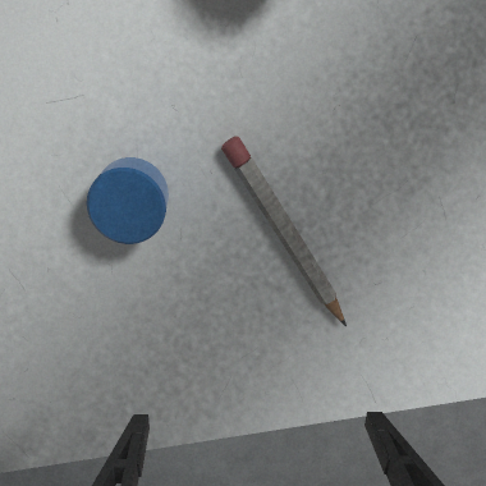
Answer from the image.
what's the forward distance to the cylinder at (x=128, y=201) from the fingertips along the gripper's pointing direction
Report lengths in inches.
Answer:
Approximately 4 inches.
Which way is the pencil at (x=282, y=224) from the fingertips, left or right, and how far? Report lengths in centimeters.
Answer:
Probably 2 centimeters right.
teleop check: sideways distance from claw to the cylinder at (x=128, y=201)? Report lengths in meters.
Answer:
I'd say 0.05 meters left.
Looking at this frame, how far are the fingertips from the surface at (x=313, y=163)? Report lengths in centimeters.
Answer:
It measures 14 centimeters.
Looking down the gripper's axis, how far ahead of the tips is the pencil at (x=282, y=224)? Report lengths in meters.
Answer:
0.12 meters along the approach axis.
